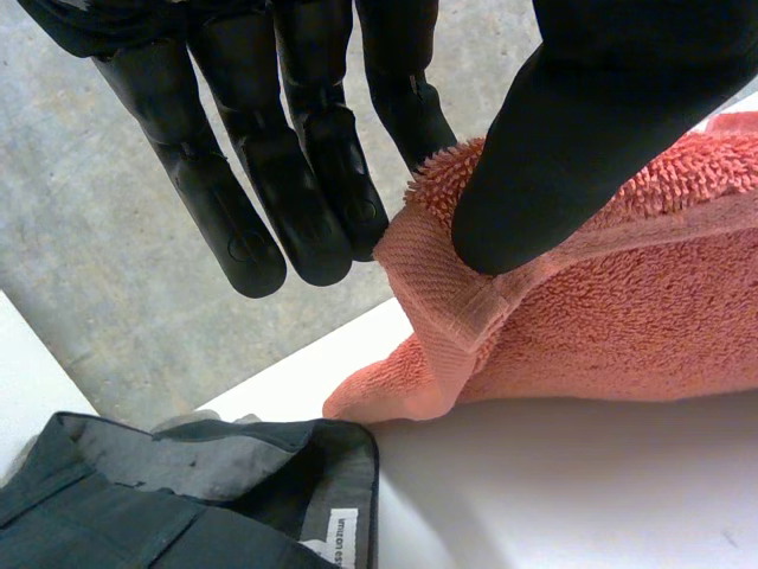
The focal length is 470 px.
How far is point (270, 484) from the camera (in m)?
0.303
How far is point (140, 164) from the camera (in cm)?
56.8
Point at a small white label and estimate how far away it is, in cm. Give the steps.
Location: (344, 520)
Endpoints: (327, 537), (355, 539)
Size in the image = √((355 − 327)² + (539 − 537)²) = 28 px
Actual size ≈ 1.6 cm
Distance from the camera = focal length × actual size ÷ size in the image = 470 × 1.6 ÷ 28 = 26.9 cm
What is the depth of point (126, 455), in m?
0.329
